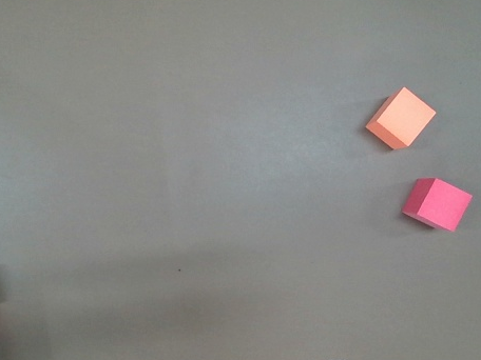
distance camera to the pink block at (436,203): 59.7 centimeters
estimated width of the pink block at (436,203): 7.9 centimeters
